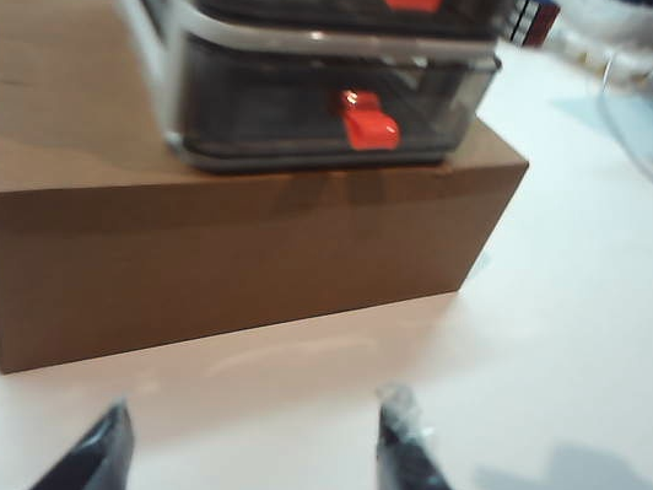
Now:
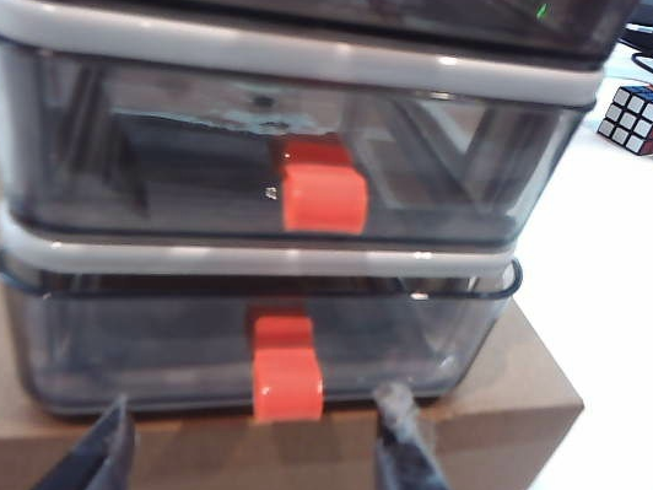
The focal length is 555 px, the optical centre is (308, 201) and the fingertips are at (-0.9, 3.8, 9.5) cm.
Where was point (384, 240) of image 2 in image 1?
[424, 32]
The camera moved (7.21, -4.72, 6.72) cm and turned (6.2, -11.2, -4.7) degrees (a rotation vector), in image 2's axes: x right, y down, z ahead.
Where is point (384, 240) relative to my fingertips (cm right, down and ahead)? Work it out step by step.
Match in image 1: (424, 32)
Lens distortion: small
Without the rotation = (424, 32) rotated by (-6.2, 11.2, 4.7) degrees = (551, 102)
Shift in x = 551 − 384 = 167 px
Pixels from centre = 551 − 308 = 243 px
Depth = (focal length × move right − pixels from centre × move ahead) / shift = (555 × 7.21 − 243 × 6.72) / 167 = (4001.55 − 1632.96) / 167 = 2368.59 / 167 = 14.2 cm
Right of the camera = (x − centre x) × depth / focal length = (384 − 308) × 14.2 / 555 = 1.9 cm
Down from the camera = (y − centre y) × depth / focal length = (240 − 201) × 14.2 / 555 = 1.0 cm
Offset = (right, down, depth) − fingertips = (1.9, 1.0, 14.2) − (-0.9, 3.8, 9.5) = (2.8, -2.8, 4.7) cm
Between the fingers? no
